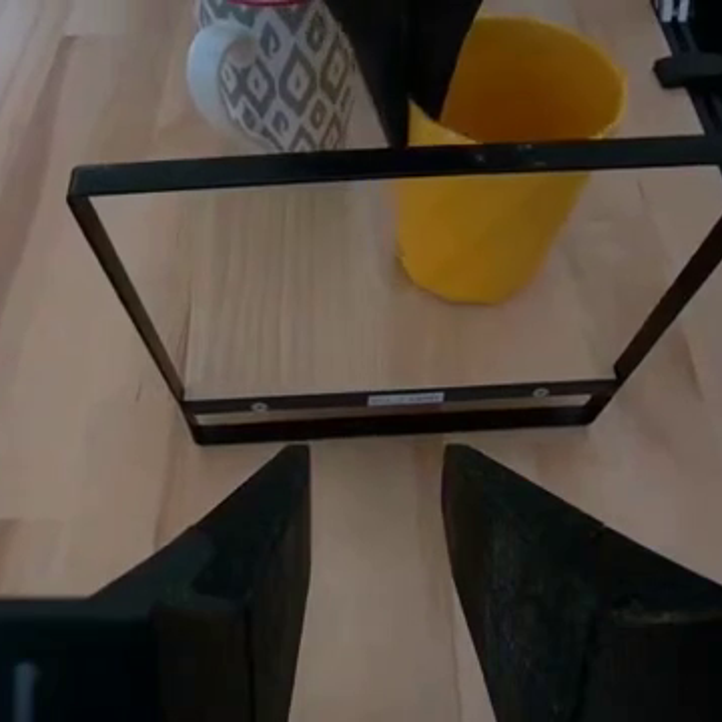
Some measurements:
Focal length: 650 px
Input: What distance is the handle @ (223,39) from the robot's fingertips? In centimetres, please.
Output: 23.6
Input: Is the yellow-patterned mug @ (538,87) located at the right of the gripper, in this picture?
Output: Yes.
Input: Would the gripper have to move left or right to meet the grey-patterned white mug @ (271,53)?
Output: left
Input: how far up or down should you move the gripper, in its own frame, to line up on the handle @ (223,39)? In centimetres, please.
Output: up by 9.3
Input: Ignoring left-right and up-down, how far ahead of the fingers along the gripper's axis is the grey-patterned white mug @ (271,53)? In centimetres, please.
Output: 22.3
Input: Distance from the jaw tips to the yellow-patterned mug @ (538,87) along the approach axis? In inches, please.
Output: 8.3
